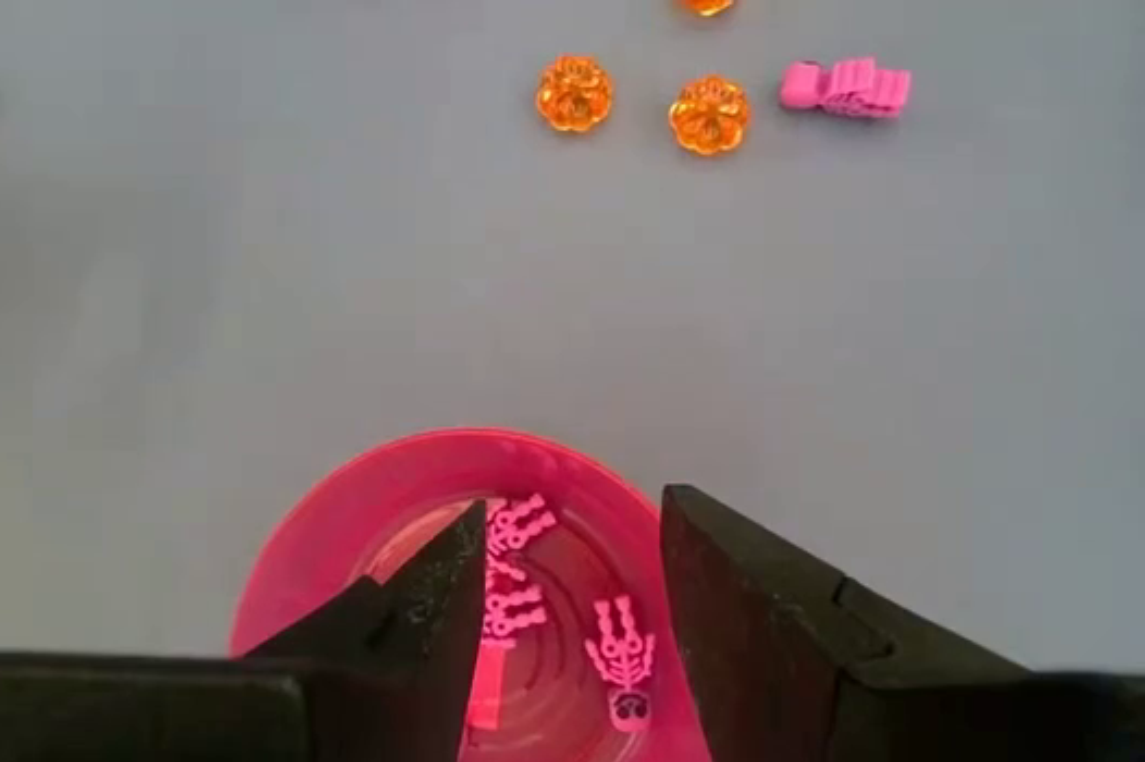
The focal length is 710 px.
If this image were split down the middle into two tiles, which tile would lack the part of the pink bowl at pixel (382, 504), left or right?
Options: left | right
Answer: right
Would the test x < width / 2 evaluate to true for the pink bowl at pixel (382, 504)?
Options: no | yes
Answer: yes
